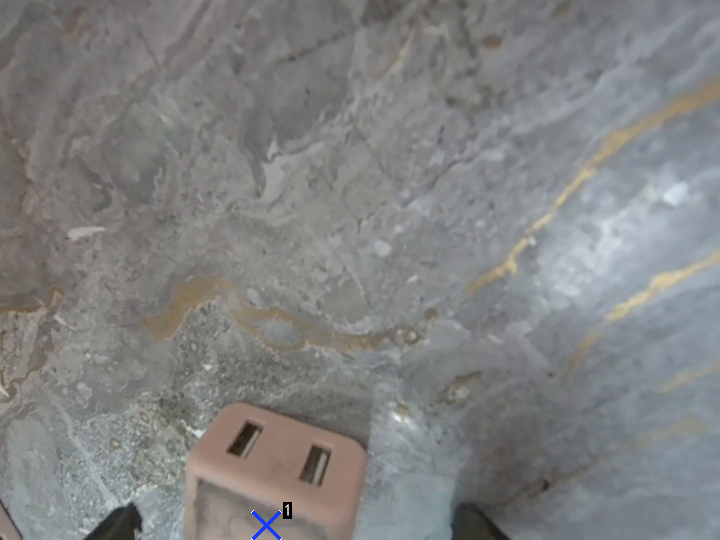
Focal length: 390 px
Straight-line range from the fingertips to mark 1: 0.014 metres.
